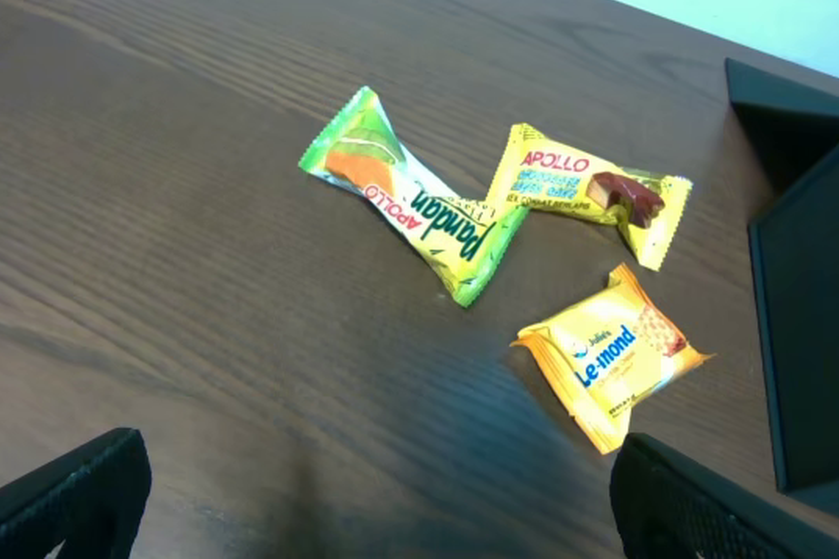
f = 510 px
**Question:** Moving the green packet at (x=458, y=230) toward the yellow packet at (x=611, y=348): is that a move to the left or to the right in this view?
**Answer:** Right.

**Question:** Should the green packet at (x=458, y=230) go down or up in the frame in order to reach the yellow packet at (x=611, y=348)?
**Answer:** Down.

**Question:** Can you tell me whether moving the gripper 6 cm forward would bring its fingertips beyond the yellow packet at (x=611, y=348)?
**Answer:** No.

